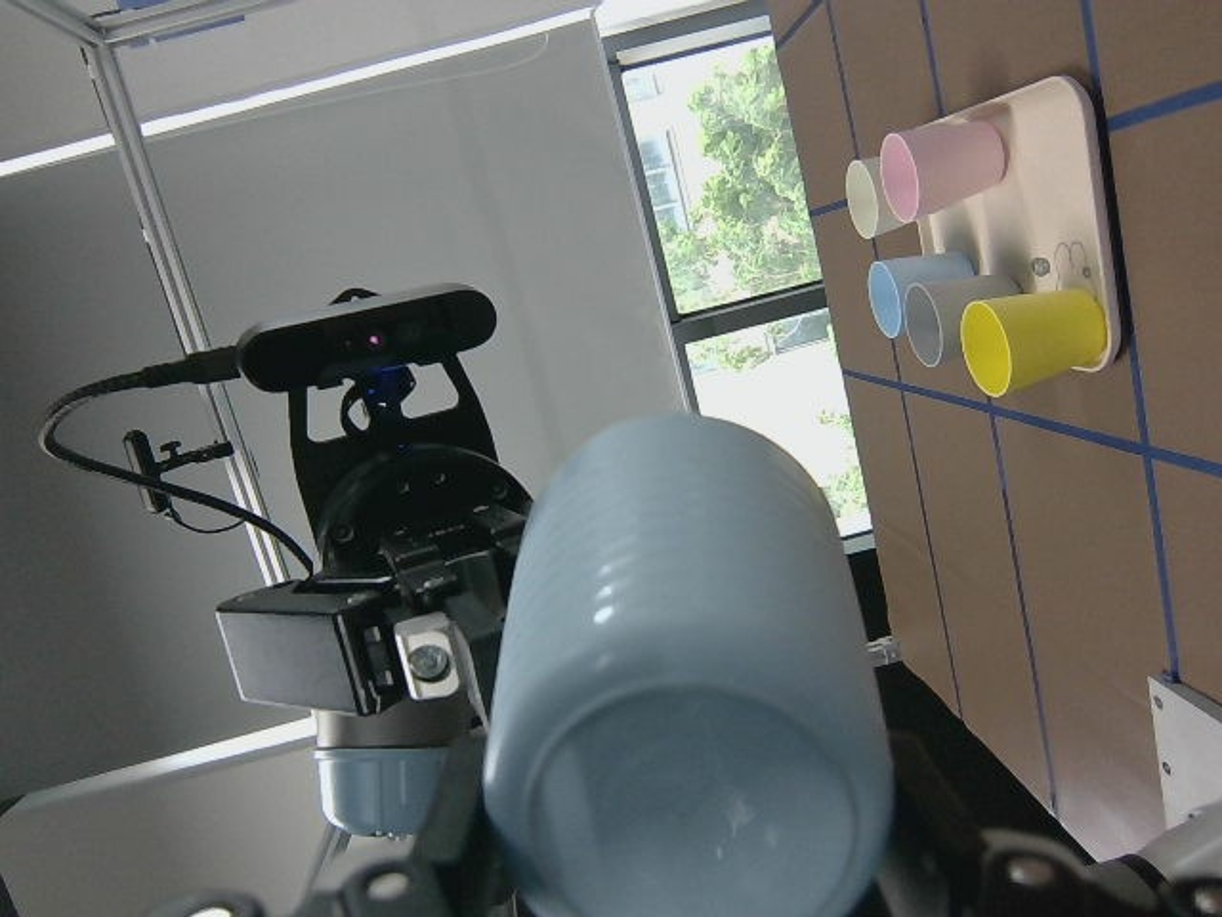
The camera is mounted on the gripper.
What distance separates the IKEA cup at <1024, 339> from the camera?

It's 0.650 m away.

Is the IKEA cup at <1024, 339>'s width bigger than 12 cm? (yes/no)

No.

